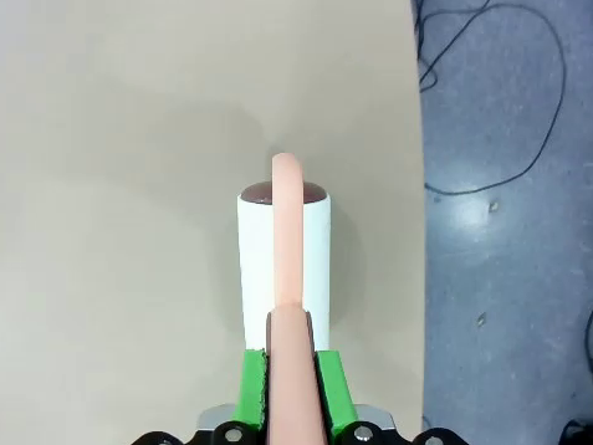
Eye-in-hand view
Tell me the distance from the viewpoint to the point at [118, 41]. Use millimeters. No need to be exact. Leave out the unit.
241

Give me the depth of the point at [308, 281]. Use millimeters. No need to be exact. Leave out the unit.
203

I want to know how far the point at [328, 436] is from the camera. Use millimeters. No need to be exact. Leave out the unit.
115

How far do you reckon the point at [147, 246] is from the point at [308, 281] (millimeters)? No need to be exact. Leave out the unit.
123

depth from camera for the point at [147, 246]
Use millimeters. No need to be exact. Leave out the unit.
274

